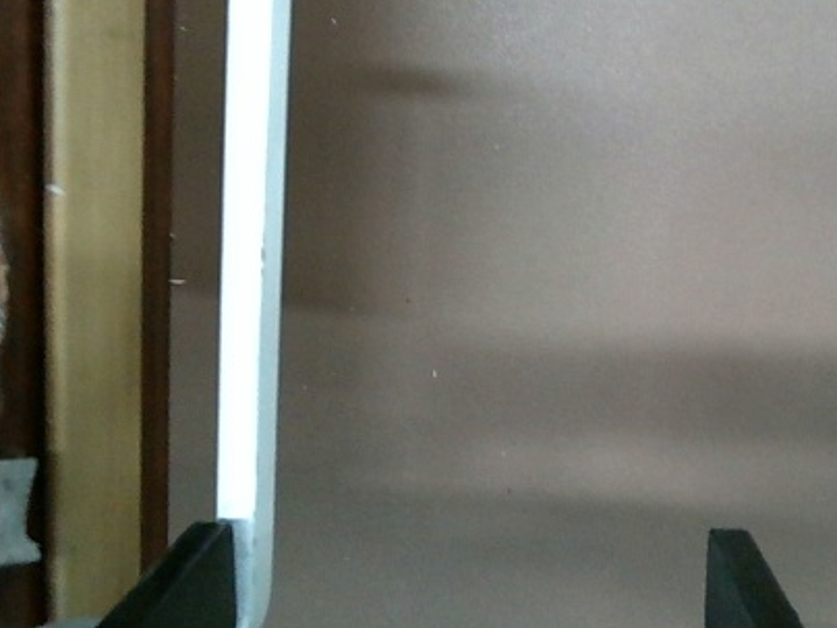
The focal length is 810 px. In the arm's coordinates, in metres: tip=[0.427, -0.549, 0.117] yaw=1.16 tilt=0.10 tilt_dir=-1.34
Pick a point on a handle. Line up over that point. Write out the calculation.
Handle: pixel (255, 195)
Spot straight below the gripper: (521, 366)
Offset right in the image ≈ -0.035 m
Offset up in the image ≈ 0.074 m
Image right, in the arm's axes = (cos(yaw), sin(yaw)) = (cos(1.16), sin(1.16)) = (0.399, 0.917)
Image up, in the arm's axes = (-sin(yaw), cos(yaw)) = (-0.917, 0.399)
Move = offset right * image right + offset up * image up = -0.035 * (0.399, 0.917) + 0.074 * (-0.917, 0.399) = (-0.082, -0.003) m
Goal = tip + move = (0.427, -0.549) + (-0.082, -0.003) = (0.345, -0.552) m
Length of the move = sqrt((-0.082)^2 + (-0.003)^2) = 0.082 m
Lined up before moving (within 0.02 m)? 0.082 >= 0.02, so no
